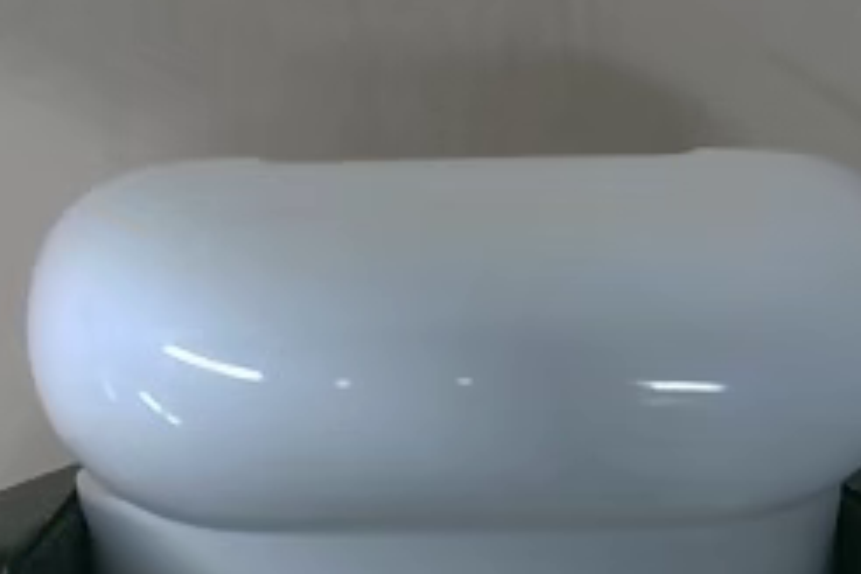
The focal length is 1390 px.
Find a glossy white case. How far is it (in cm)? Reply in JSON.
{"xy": [467, 453], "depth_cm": 7.8}
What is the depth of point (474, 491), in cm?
7.9
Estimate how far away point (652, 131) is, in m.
0.092
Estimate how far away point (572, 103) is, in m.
0.093
